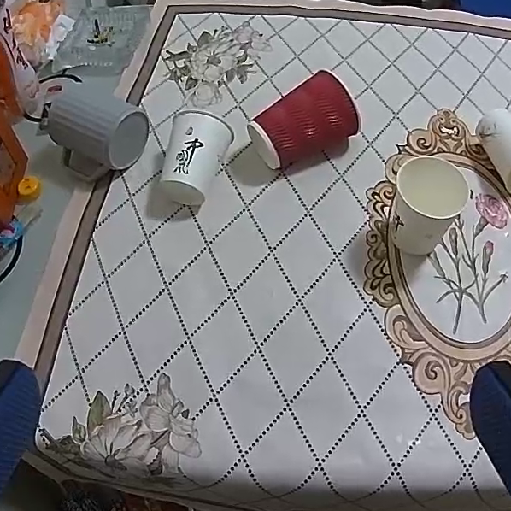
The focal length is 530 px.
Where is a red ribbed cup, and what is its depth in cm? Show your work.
Location: (307, 132)
Endpoints: (262, 160), (350, 97)
Size in the image = sqrt((350 - 262)^2 + (160 - 97)^2) = 108 px
Real size ≈ 12.4 cm
Distance from the camera = focal length * real size / size in the image = 530 * 12.4 / 108 = 60.9 cm
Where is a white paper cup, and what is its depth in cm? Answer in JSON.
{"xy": [426, 204], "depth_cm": 48.5}
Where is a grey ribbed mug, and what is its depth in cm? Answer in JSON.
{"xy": [98, 132], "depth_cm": 58.1}
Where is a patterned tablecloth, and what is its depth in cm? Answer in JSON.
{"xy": [248, 314], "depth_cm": 52.1}
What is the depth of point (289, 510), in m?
0.453
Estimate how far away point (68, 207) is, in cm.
61.2
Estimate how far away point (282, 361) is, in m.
0.491
